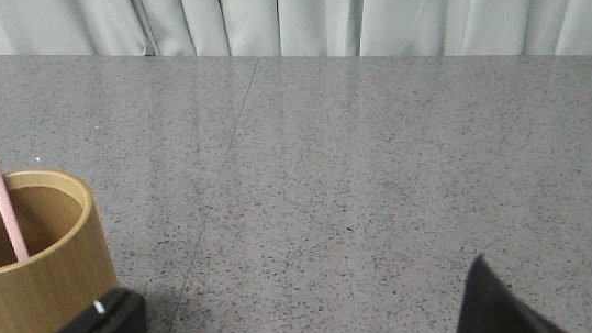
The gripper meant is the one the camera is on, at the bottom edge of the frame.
[request] does the gripper need to shift right to line up with the tan bamboo holder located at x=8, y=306
[reply] nope
[request] Robot self-check: advance 5.1 centimeters in gripper direction; still short of the tan bamboo holder?
[reply] yep
